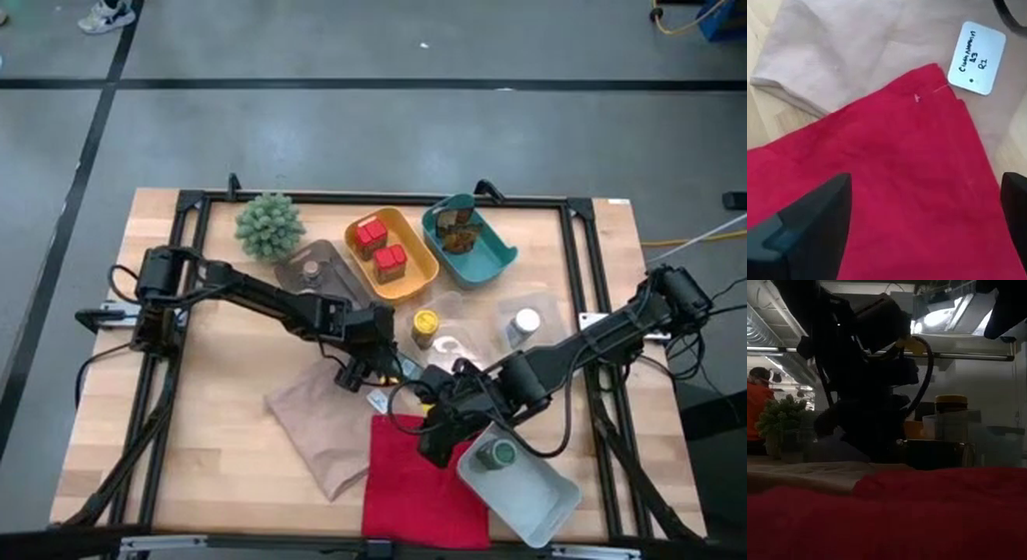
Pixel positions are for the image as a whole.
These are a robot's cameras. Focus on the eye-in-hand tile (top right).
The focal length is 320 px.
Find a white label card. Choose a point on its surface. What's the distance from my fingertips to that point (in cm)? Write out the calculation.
Where the fingertips would meet: pixel (929, 185), depth ≈ 10.9 cm
White label card: pixel (975, 59), depth ≈ 24.1 cm
Forward = object depth − fingertip depth = 24.1 − 10.9 = 13.2 cm
Right of the fingertips ≈ 4.7 cm
Down from the fingertips ≈ -7.3 cm
Distance = √(forward² + right² + down²) = √(13.2² + 4.7² + (-7.3)²) = 15.8 cm
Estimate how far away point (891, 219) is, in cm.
24.8
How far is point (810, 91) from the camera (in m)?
0.271
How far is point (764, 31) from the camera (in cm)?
30.7
